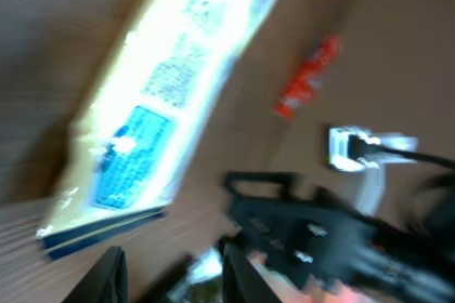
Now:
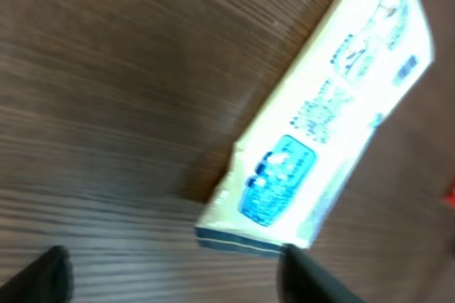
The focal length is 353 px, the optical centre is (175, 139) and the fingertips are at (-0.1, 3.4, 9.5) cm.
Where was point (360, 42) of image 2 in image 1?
out of view
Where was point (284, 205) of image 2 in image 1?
[146, 180]
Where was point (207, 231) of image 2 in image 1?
[58, 236]
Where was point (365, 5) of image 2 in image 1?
out of view
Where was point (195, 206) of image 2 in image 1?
[33, 206]
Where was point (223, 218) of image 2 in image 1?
[76, 216]
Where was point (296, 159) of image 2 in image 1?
[154, 130]
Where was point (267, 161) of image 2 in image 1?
[118, 140]
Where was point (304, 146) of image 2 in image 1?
[163, 114]
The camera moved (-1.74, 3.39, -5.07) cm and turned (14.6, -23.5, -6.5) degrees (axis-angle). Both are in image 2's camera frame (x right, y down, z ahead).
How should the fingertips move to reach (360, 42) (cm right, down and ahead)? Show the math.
Match in image 1: out of view, so can't triangulate
Depth by eye: about 21.8 cm
Right of the camera = (x - centre x) * depth / focal length = (360 - 175) * 21.8 / 353 = 11.4 cm
Down from the camera = (y - centre y) * depth / focal length = (42 - 139) * 21.8 / 353 = -6.0 cm
Offset = (right, down, depth) - fingertips = (11.4, -6.0, 21.8) - (-0.1, 3.4, 9.5) = (11.5, -9.4, 12.3) cm
Between the fingers? no
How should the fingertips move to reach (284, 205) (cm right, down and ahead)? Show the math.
Match in image 1: (146, 180)
Lens distortion: small
With the camera's turn undone = (146, 180) rotated by (-14.6, 23.5, 6.5) degrees = (288, 287)
Shift in y = 287 - 205 = 82 px
Pixels from centre = 287 - 139 = 148 px
Depth = (focal length * move down - pixels from centre * move ahead) / shift = (353 * 3.39 - 148 * (-5.07)) / 82 = (1196.67 - (-750.36)) / 82 = 1947.03 / 82 = 23.7 cm
Right of the camera = (x - centre x) * depth / focal length = (284 - 175) * 23.7 / 353 = 7.3 cm
Down from the camera = (y - centre y) * depth / focal length = (205 - 139) * 23.7 / 353 = 4.4 cm
Offset = (right, down, depth) - fingertips = (7.3, 4.4, 23.7) - (-0.1, 3.4, 9.5) = (7.4, 1.0, 14.2) cm
Between the fingers? no
